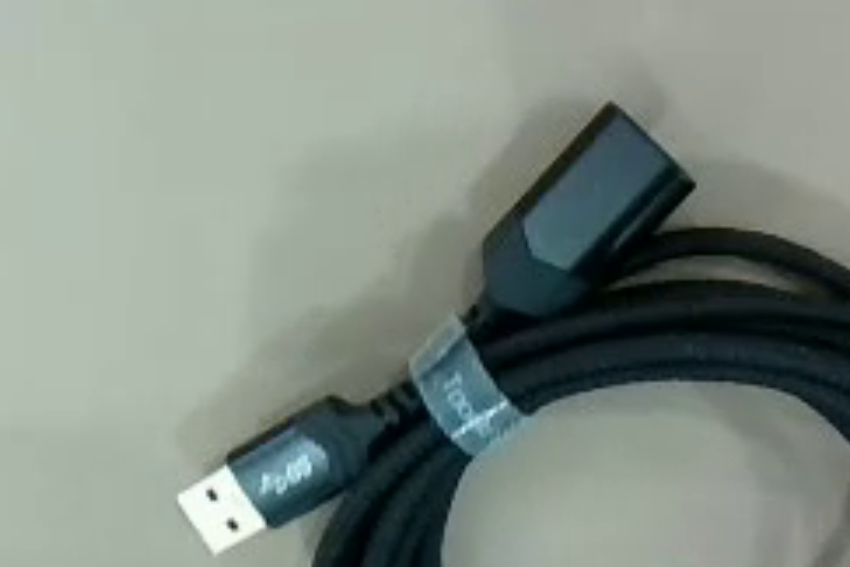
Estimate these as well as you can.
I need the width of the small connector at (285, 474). 1.3 cm.
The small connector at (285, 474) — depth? 19.9 cm.
